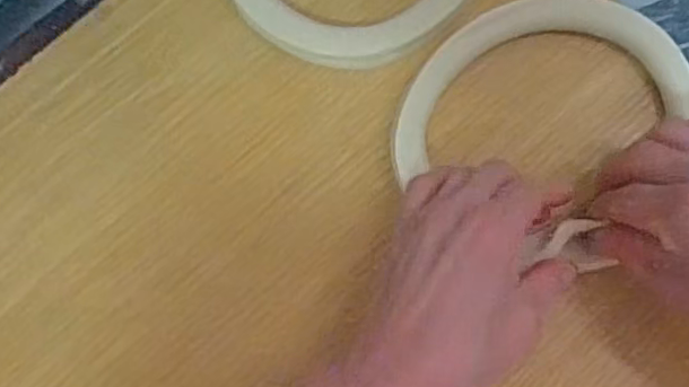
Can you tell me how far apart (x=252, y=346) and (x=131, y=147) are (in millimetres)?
133

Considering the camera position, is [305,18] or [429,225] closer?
[429,225]

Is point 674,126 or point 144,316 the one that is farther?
point 144,316

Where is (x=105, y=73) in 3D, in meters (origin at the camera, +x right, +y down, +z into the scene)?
(-0.134, -0.070, 0.415)

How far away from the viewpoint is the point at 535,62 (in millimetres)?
374

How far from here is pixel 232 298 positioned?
381 mm

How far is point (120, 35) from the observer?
41.8cm

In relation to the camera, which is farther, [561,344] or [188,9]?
[188,9]

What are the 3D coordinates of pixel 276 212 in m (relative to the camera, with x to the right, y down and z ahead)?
(-0.035, 0.010, 0.388)

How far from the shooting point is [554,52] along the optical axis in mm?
373

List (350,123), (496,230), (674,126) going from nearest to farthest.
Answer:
(496,230)
(674,126)
(350,123)

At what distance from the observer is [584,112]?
0.37 m

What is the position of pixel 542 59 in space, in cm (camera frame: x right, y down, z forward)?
(11.4, -7.7, 37.4)

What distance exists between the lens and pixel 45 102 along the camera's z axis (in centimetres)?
42.1

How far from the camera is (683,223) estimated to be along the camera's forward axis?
0.875 feet

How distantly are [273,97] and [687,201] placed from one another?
232 millimetres

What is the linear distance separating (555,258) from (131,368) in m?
0.23

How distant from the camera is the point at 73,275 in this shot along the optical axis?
0.41 m

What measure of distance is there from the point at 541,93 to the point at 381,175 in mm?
103

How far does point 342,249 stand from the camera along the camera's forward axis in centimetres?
37.7

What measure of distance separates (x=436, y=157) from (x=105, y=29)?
0.684 ft

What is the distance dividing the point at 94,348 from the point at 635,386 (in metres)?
0.29

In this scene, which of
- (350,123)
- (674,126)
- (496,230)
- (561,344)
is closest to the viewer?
(496,230)
